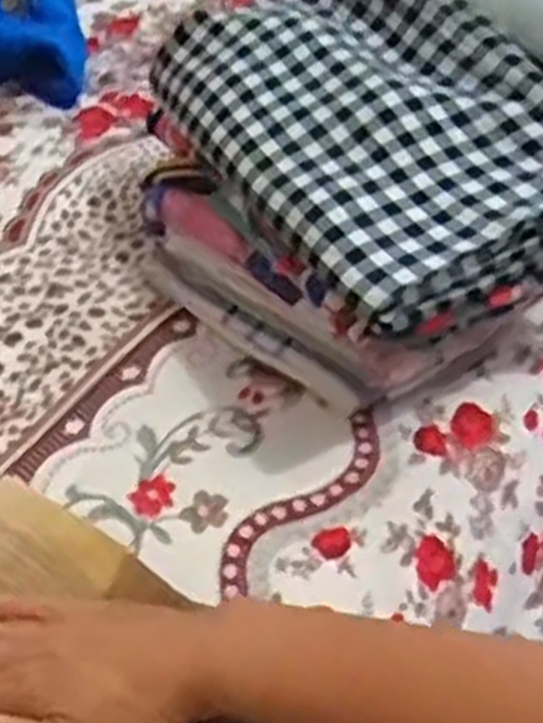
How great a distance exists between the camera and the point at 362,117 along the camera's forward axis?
1.844 feet

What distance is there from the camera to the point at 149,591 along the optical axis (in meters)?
0.50

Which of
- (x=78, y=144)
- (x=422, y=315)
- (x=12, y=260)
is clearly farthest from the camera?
(x=78, y=144)

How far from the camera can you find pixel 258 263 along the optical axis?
593mm

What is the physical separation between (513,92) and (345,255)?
141mm

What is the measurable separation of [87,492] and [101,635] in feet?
0.39

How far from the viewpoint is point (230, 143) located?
0.58 meters

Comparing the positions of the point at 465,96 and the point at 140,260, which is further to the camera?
the point at 140,260

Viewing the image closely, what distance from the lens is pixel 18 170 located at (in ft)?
2.56

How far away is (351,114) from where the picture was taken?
0.57 m

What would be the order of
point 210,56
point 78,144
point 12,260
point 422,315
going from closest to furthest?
point 422,315, point 210,56, point 12,260, point 78,144

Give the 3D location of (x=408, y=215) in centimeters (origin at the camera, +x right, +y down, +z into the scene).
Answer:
(6.6, -7.0, 52.2)

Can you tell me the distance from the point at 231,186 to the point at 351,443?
15.3 centimetres

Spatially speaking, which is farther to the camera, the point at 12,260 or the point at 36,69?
the point at 36,69

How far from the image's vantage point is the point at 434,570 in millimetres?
527

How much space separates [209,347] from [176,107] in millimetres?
141

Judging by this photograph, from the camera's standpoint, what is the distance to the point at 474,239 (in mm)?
500

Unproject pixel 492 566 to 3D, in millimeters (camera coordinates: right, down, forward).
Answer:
(113, 104, 551)

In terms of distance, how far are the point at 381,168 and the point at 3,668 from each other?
0.973ft

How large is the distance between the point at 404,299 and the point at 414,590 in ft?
0.46

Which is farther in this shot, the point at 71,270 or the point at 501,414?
the point at 71,270

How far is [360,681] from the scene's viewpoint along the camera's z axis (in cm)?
38.5

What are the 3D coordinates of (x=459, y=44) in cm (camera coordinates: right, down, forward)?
(10.2, -17.1, 59.3)
